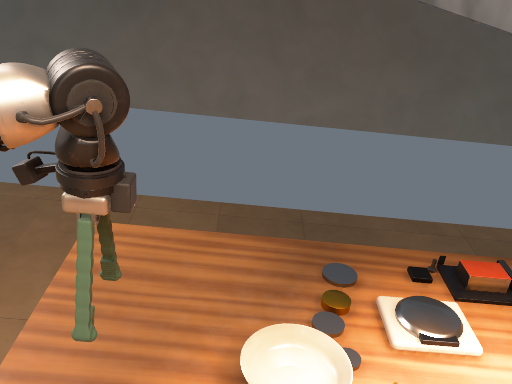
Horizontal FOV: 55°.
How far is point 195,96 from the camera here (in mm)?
5374

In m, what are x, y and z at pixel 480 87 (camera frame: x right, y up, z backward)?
(2.433, 1.132, -5.319)

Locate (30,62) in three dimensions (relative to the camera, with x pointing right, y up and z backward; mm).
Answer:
(-2395, 1376, -5214)

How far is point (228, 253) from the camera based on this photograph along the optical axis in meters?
1.439

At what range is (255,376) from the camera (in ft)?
3.331

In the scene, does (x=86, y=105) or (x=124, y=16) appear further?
(x=124, y=16)

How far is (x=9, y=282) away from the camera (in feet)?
8.672

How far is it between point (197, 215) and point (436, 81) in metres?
3.268

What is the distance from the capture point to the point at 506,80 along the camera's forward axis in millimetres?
5284

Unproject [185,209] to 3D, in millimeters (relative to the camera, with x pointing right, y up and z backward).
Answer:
(-509, -126, -3545)

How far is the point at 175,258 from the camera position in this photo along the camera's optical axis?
1.390 m

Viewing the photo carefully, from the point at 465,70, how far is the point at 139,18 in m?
3.464

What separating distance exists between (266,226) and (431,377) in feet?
7.830

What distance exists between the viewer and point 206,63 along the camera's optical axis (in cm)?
521.2

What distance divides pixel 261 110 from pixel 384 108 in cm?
136.0

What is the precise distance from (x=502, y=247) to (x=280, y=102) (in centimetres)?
277.2

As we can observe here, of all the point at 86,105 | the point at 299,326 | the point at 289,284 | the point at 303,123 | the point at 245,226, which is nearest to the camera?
the point at 86,105

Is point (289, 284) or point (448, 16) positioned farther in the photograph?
point (448, 16)

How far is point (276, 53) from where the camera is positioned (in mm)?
5163

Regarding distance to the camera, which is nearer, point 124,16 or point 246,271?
point 246,271

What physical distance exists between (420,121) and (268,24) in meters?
2.002

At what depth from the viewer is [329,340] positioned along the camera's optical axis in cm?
107.2

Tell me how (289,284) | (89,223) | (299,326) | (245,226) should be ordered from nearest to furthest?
1. (89,223)
2. (299,326)
3. (289,284)
4. (245,226)
